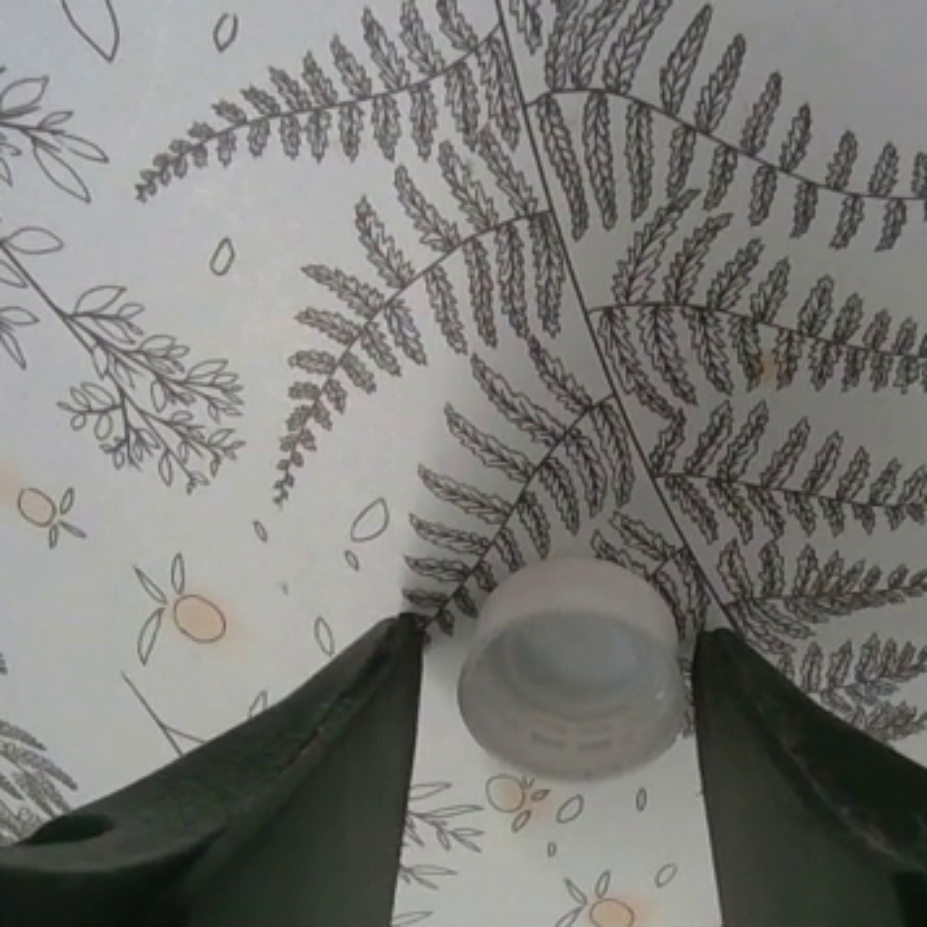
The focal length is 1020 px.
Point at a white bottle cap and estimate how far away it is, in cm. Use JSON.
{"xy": [569, 686], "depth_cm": 15.0}
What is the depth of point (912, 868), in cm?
6.2
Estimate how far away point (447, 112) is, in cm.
11.6
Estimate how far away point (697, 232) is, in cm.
12.1
